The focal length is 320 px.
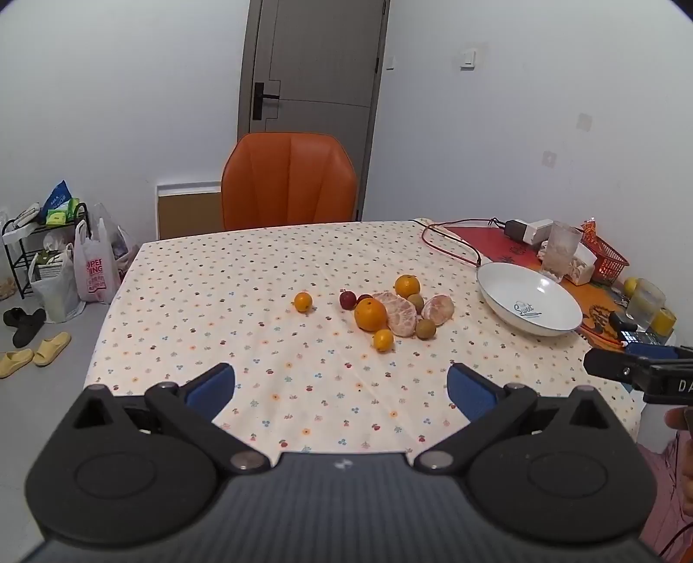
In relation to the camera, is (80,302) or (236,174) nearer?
(236,174)

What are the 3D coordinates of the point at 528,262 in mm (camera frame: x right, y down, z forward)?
(467, -67, 712)

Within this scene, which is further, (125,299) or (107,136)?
(107,136)

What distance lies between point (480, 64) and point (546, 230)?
2.823 ft

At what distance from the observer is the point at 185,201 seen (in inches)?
66.63

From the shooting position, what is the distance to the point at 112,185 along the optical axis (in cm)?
153.1

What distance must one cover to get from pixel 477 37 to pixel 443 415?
5.050ft

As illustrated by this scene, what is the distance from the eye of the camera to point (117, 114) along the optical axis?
1.328 m

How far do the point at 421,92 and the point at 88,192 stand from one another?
2.066m

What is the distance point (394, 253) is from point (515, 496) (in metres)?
0.595

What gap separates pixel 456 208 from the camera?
4.681 feet

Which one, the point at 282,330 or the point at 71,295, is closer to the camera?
the point at 282,330

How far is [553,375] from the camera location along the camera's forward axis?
1.206ft

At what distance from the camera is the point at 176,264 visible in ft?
1.682

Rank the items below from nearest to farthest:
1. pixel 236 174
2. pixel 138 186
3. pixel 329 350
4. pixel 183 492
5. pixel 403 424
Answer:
1. pixel 183 492
2. pixel 403 424
3. pixel 329 350
4. pixel 236 174
5. pixel 138 186

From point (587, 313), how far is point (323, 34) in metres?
2.017

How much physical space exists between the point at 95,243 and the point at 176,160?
69.7cm

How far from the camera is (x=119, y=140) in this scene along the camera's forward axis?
4.656 ft

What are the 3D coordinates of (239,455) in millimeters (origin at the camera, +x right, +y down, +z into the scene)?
(-23, 36, 61)

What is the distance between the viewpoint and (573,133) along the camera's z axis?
0.785 m

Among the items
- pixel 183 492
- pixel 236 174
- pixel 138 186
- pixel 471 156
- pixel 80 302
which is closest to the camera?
pixel 183 492

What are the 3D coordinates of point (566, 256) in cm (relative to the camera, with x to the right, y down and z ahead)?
(49.7, -7.4, 58.7)

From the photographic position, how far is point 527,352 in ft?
1.335
